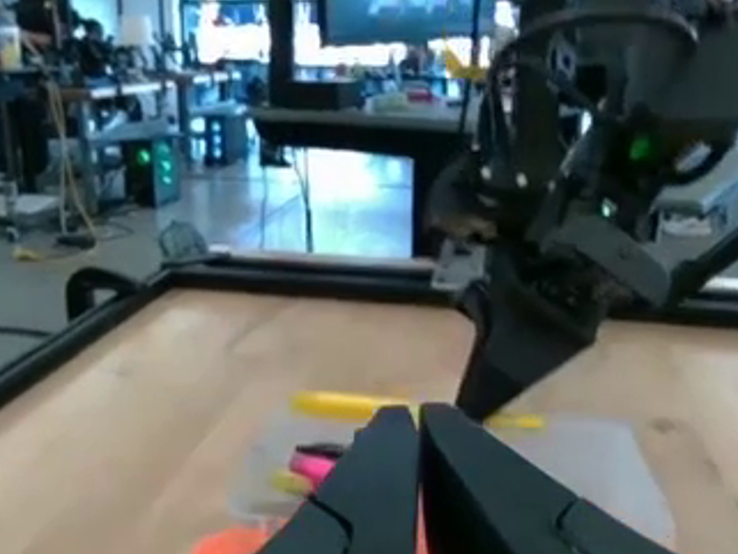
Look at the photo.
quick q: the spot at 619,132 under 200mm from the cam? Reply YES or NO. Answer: NO
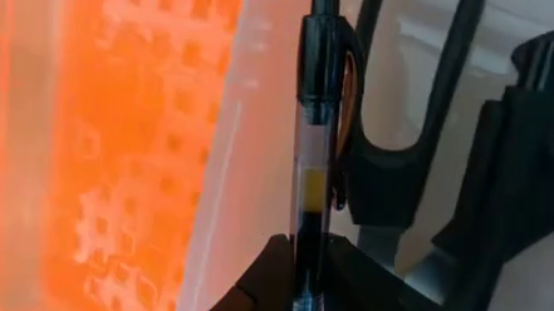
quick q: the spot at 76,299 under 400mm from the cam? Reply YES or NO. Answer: YES
